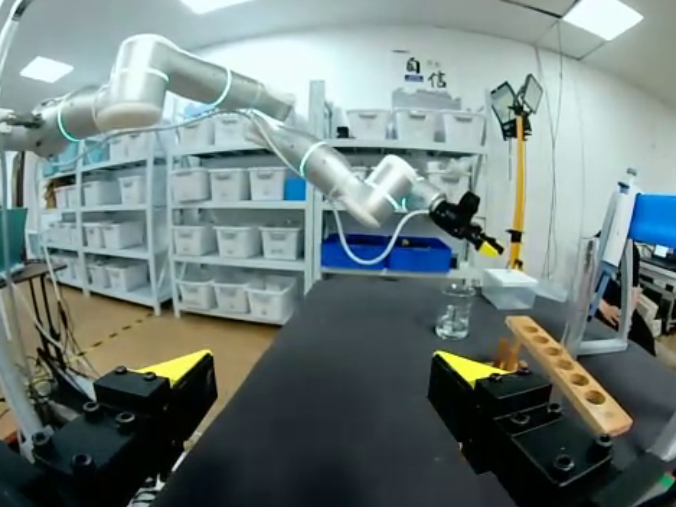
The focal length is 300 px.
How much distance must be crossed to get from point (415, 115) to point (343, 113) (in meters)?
0.74

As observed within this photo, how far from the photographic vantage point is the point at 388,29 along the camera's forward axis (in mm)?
2161

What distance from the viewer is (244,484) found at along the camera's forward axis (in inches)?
7.45

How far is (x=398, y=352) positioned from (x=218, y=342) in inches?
71.85

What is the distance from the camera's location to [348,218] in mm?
2511

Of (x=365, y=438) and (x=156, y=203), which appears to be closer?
(x=365, y=438)

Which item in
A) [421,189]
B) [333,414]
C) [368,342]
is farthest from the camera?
[421,189]

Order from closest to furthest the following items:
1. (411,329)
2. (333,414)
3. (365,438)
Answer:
1. (365,438)
2. (333,414)
3. (411,329)

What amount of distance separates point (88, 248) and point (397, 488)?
11.119 ft

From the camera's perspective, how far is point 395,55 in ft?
7.23

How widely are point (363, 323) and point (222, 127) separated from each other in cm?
202.4

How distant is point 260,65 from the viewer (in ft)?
7.75

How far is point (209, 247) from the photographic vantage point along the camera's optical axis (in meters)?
2.23

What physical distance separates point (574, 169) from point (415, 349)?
2.82m

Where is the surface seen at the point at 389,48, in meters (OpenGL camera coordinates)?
(0.474, 1.788, -2.198)

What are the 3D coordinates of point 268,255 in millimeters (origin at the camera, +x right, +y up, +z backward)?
(-494, -15, -2142)

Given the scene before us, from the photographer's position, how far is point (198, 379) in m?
0.09

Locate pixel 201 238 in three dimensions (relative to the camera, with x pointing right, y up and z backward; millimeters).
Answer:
(-1023, 112, -2120)

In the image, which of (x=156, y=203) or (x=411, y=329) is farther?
(x=156, y=203)

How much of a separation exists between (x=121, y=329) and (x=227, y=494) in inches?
94.14

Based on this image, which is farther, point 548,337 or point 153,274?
point 153,274

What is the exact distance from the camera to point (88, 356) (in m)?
1.44

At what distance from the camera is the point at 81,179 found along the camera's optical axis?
7.499 feet
